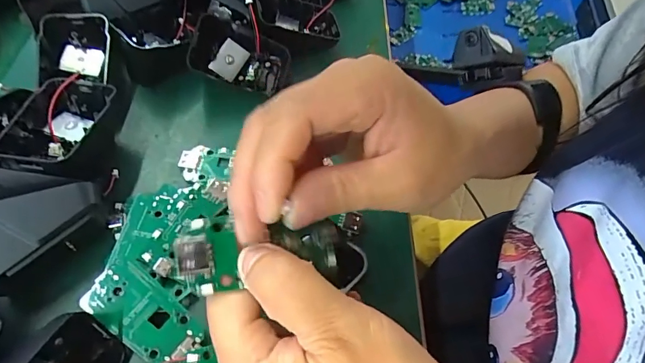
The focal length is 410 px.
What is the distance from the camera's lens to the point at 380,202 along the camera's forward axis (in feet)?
0.551

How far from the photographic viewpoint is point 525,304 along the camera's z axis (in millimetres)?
243

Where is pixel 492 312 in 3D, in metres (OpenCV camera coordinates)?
(0.107, 0.082, 0.261)

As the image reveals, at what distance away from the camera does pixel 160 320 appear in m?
0.213

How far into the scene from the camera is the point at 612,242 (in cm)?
19.3

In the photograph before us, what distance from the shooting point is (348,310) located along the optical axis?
137 millimetres

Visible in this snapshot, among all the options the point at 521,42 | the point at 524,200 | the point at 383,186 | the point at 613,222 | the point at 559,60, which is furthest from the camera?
the point at 521,42

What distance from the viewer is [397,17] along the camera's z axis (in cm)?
81.6

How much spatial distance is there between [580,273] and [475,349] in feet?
0.333

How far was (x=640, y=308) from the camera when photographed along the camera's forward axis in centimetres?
17.3

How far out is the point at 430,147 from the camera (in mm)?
168

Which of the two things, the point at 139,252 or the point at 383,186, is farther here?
the point at 139,252

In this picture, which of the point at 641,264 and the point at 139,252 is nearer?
the point at 641,264

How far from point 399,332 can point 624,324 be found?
0.350ft

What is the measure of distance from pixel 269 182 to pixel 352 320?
0.054 metres

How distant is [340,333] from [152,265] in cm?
13.5

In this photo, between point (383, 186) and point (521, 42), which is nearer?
point (383, 186)

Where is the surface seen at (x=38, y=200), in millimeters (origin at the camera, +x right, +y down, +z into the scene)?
(-145, 10, 211)

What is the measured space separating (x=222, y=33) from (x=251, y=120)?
0.170 m

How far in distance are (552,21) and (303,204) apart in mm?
850

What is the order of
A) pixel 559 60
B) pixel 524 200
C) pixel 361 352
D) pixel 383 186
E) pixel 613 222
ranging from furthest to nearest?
pixel 559 60 → pixel 524 200 → pixel 613 222 → pixel 383 186 → pixel 361 352

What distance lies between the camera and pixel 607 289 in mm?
190

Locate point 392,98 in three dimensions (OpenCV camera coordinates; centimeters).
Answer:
(2.6, -3.1, 15.7)
